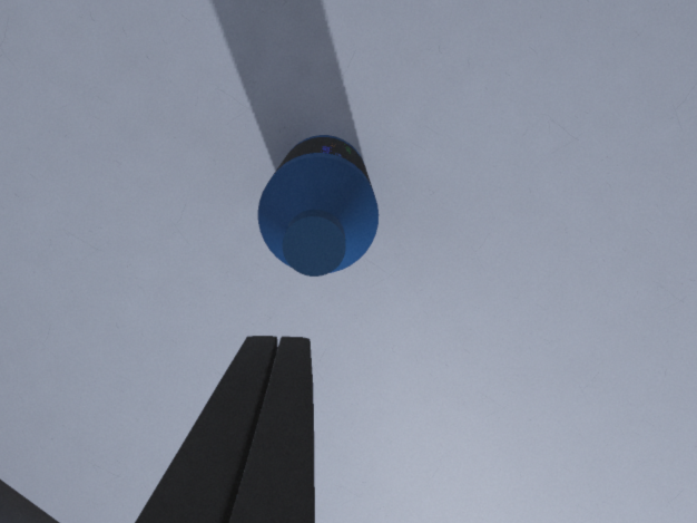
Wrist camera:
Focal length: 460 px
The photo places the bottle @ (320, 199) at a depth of 9.2 inches.
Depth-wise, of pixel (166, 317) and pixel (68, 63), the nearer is pixel (68, 63).
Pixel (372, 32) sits 13.1 inches from the camera.
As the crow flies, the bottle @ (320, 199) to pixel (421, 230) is 6.7 inches.
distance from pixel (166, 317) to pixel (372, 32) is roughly 11.5 inches
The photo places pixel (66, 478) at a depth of 18.8 inches.
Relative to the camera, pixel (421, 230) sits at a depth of 15.2 inches.
